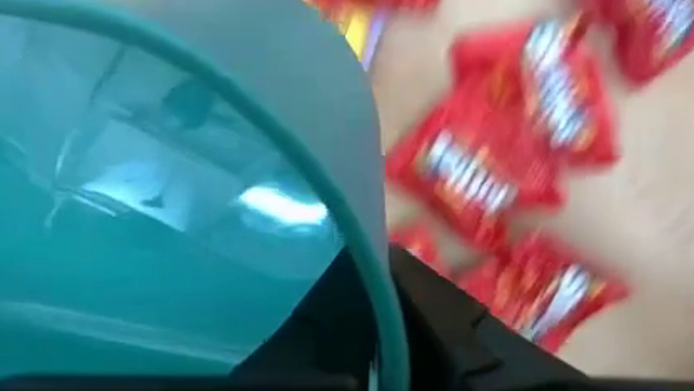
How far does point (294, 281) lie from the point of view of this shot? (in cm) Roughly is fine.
15 centimetres
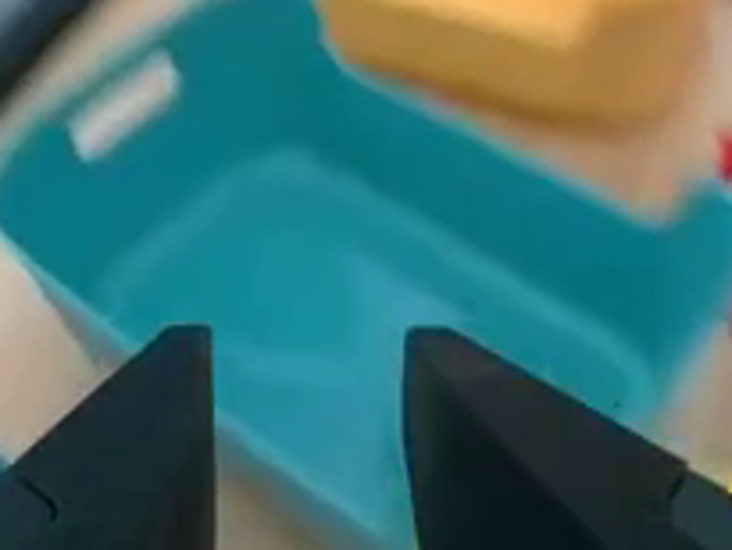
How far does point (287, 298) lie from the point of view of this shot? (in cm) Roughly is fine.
41 centimetres
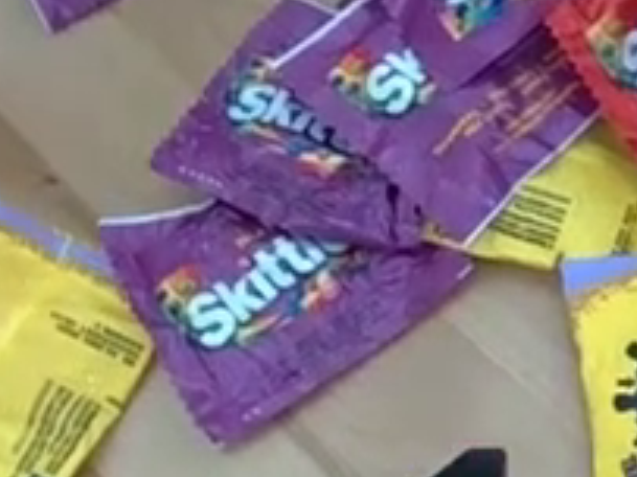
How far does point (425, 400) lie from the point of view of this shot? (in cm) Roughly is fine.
27 centimetres
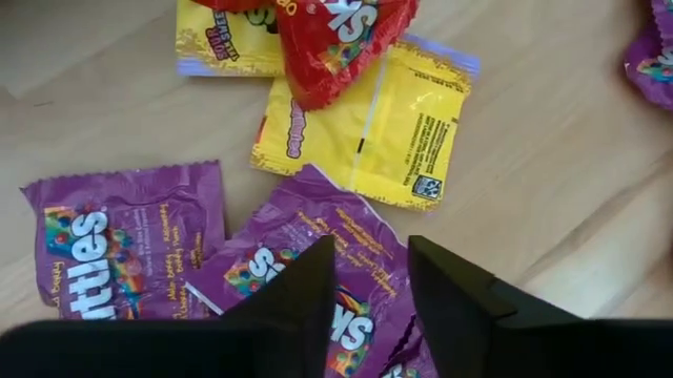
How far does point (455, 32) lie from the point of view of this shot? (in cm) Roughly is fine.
15 centimetres
